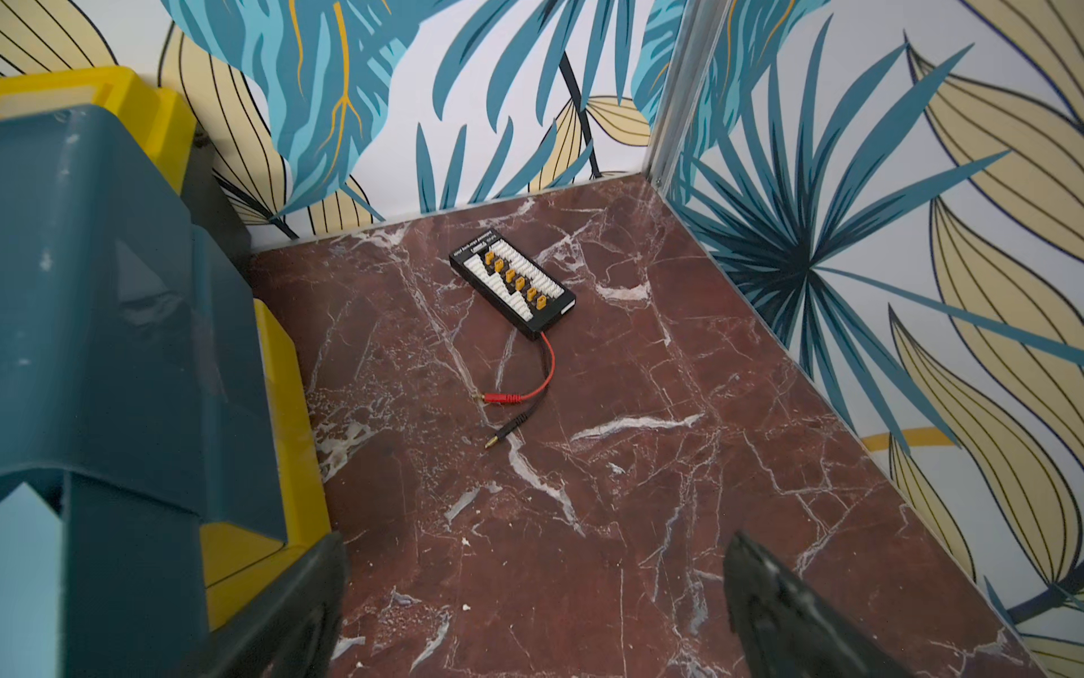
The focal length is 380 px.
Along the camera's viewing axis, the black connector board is 41.5 centimeters out.
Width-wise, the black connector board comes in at 7.1 centimeters.
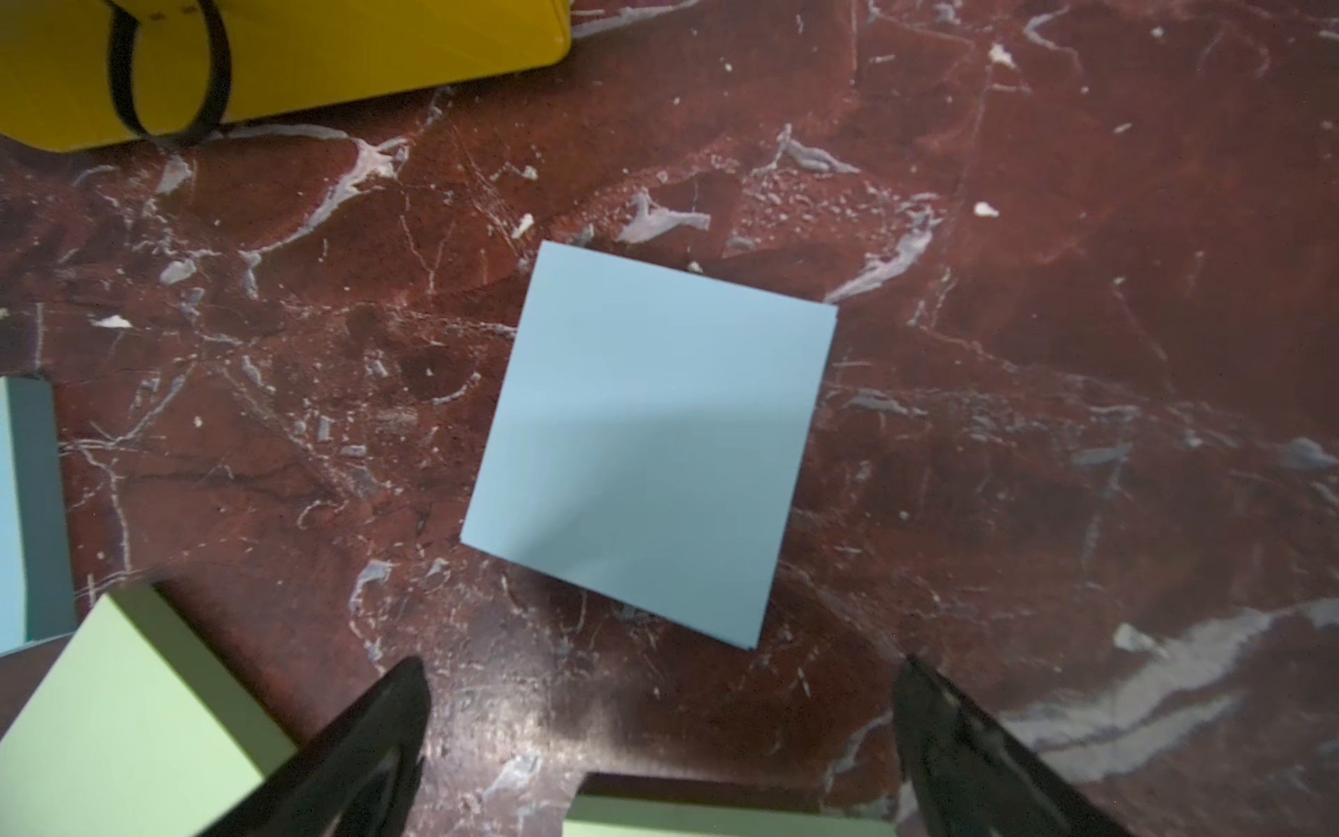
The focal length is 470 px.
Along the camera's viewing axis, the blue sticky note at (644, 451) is 11.7 centimeters out.
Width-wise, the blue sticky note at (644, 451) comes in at 7.7 centimeters.
